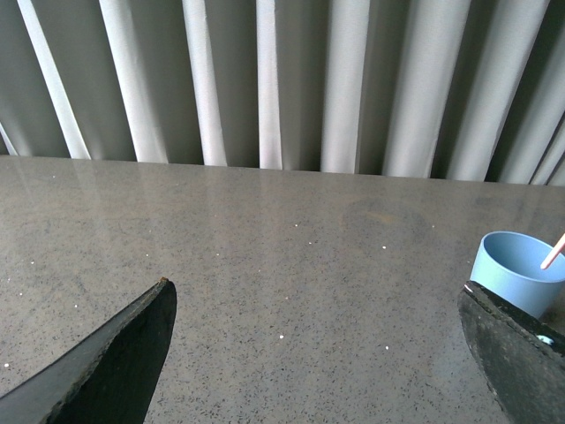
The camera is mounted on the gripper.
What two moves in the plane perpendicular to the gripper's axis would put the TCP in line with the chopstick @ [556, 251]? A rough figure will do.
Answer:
The gripper should go 24 cm right and 11 cm down.
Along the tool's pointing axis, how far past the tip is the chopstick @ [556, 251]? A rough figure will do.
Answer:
18 cm more.
